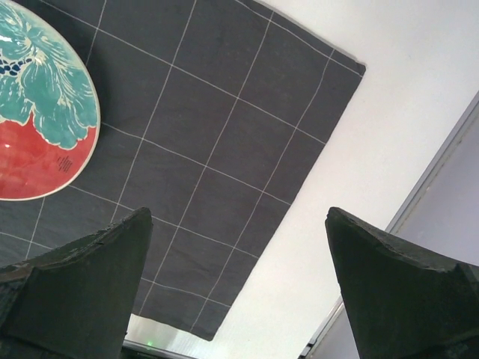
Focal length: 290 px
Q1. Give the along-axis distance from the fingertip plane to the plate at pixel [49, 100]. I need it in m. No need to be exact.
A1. 0.20 m

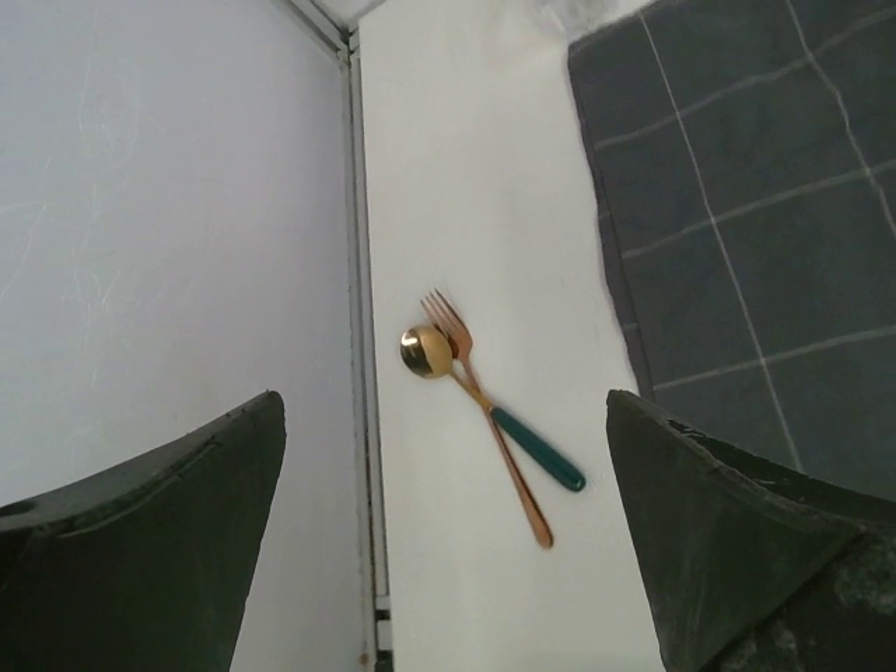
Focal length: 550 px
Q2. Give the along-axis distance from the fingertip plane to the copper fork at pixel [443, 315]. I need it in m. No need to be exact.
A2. 0.22 m

